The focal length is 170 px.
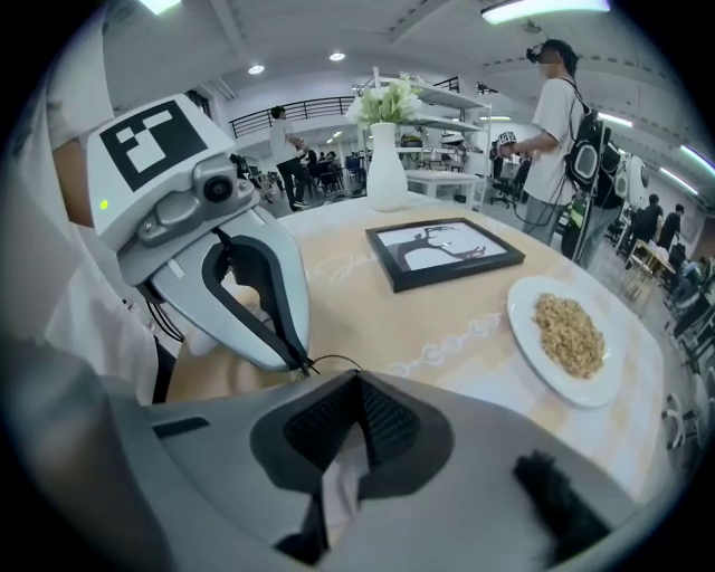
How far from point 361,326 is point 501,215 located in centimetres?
373.6

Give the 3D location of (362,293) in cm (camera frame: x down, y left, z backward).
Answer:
(0.7, -0.1, -18.6)

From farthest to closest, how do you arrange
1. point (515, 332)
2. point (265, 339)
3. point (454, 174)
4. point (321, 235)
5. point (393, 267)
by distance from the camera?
point (454, 174) > point (321, 235) > point (393, 267) > point (515, 332) > point (265, 339)

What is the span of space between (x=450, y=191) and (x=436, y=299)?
333.7cm

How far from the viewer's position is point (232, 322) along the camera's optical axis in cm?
8.2

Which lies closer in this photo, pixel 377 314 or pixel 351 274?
pixel 377 314

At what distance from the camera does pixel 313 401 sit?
63mm

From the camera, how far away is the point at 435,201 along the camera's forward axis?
0.447 m

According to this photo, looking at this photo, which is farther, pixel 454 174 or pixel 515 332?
pixel 454 174

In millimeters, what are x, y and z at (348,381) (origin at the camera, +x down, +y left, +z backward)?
(60, 9, -98)

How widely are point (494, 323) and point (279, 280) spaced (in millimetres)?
185

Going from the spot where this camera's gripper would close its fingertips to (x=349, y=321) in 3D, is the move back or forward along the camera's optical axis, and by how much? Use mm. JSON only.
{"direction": "forward", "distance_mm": 52}

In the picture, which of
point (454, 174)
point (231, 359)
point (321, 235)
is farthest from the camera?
point (454, 174)

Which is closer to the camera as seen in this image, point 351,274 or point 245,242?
point 245,242

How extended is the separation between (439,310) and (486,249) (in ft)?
0.461

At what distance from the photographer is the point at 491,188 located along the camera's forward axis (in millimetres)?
2855

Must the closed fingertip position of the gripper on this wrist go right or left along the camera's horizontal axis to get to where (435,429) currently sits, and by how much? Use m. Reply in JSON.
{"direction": "right", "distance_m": 0.031}

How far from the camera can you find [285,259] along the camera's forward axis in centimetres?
11.3

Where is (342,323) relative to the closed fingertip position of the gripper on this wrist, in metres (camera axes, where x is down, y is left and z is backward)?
(-0.019, 0.011, -0.051)

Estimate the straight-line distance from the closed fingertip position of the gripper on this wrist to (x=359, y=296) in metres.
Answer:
0.087

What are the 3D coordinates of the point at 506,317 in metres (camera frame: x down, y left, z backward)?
(0.030, -0.142, -0.133)

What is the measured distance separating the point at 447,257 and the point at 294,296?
0.189m

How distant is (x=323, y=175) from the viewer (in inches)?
133.70

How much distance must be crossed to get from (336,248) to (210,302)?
0.216m

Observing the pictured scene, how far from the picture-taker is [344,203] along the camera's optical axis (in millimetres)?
522

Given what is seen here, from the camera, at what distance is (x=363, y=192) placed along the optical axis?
107.18 inches

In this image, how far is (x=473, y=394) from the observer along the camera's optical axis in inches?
3.65
